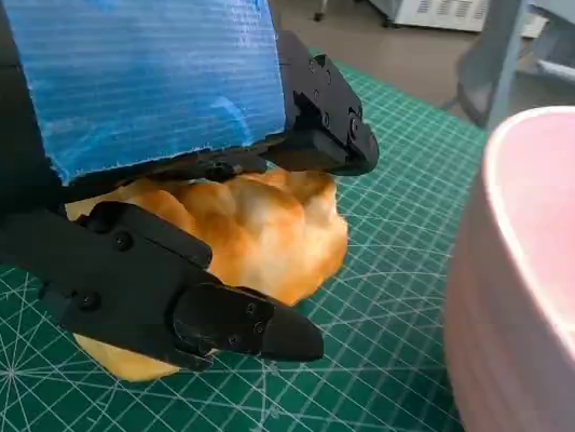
Q: Find the distance between pixel <564, 292> and pixel <569, 264>. In centimetres, please.
A: 1.3
Q: Relative to pixel <495, 395>, how far back does pixel <564, 292> sit (centimetres)?
A: 8.6
Q: Which lies at the greater depth: pixel <498, 337> or pixel <569, 264>?
A: pixel <569, 264>
